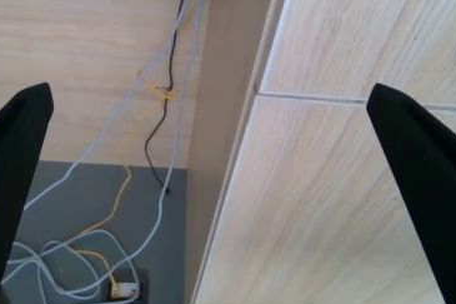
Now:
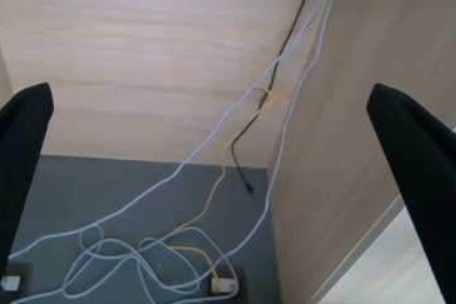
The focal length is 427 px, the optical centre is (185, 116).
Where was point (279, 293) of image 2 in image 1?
[181, 299]
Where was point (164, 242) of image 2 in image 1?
[68, 245]
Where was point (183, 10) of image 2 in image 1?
[63, 7]
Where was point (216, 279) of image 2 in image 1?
[115, 284]
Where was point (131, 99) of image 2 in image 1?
hidden
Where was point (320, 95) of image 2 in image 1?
[203, 95]
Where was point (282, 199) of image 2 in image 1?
[189, 202]
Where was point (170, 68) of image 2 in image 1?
[65, 66]
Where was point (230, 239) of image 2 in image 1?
[133, 242]
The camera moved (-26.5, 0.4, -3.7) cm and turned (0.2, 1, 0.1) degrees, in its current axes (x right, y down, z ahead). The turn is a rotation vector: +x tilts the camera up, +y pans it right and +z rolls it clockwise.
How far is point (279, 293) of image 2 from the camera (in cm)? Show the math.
Same point in image 1: (181, 299)
Lens distortion: small
Without the rotation = (181, 299) rotated by (-0.2, -1, -0.1) degrees = (174, 301)
Parallax in x = 174 - 279 = -105 px
Pixels from centre = 174 - 185 = -11 px
Depth = (focal length × move right - pixels from centre × move ahead) / parallax = (427 × (-26.5) - (-11) × (-3.7)) / (-105) = (-11315.5 - 40.7) / (-105) = -11356.2 / (-105) = 108.2 cm
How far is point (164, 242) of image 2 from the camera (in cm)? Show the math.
Same point in image 1: (68, 245)
Lens distortion: small
Without the rotation = (68, 245) rotated by (-0.2, -1, -0.1) degrees = (60, 247)
Parallax in x = 60 - 164 = -104 px
Pixels from centre = 60 - 185 = -125 px
Depth = (focal length × move right - pixels from centre × move ahead) / parallax = (427 × (-26.5) - (-125) × (-3.7)) / (-104) = (-11315.5 - 462.5) / (-104) = -11778 / (-104) = 113.2 cm
